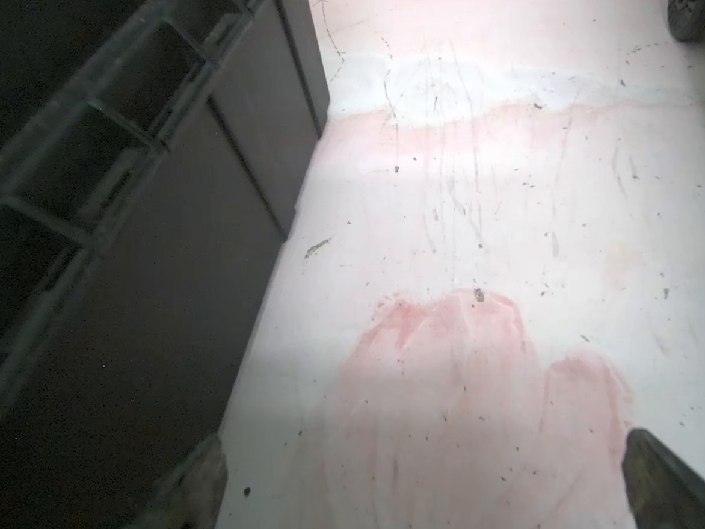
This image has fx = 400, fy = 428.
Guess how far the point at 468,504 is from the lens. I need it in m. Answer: 0.135 m
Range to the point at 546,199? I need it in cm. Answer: 18.7 cm
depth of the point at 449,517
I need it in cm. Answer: 13.4 cm
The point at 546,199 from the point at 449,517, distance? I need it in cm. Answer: 13.5 cm
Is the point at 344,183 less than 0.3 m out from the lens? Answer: Yes
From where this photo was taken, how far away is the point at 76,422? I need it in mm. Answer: 106 mm
